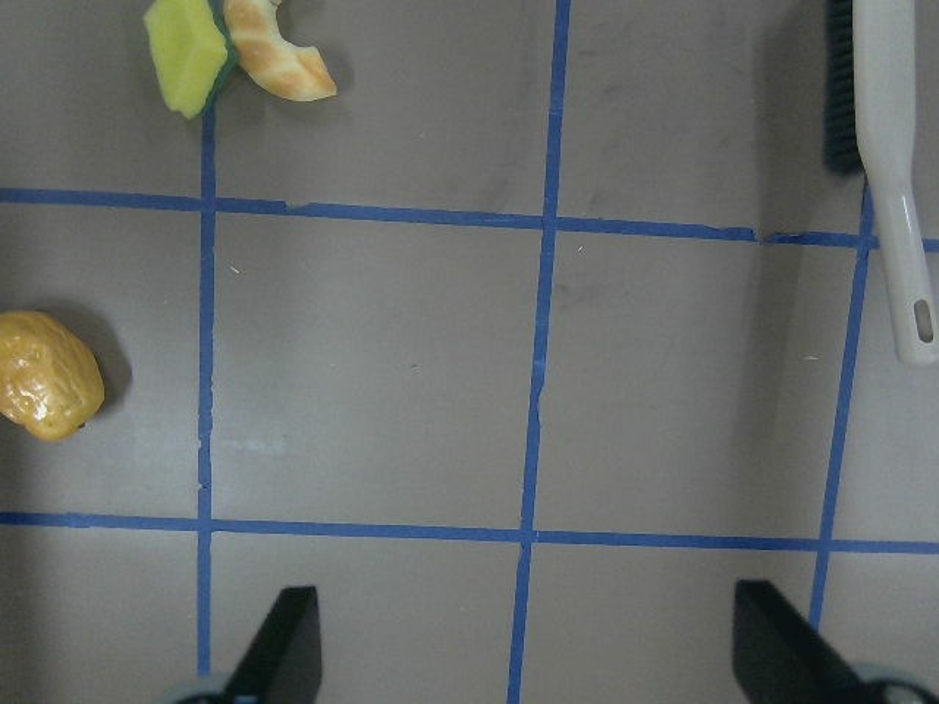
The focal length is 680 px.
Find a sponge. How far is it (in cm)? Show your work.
Pixel: (194, 55)
Edges: (155, 64), (230, 44)
Size in the image = √((230 - 155)² + (64 - 44)²) = 78 px
Actual size ≈ 5.4 cm
Distance = focal length · actual size / size in the image = 680 · 5.4 / 78 = 47.1 cm
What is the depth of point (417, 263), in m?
0.493
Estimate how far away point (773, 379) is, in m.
0.516
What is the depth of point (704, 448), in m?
0.521
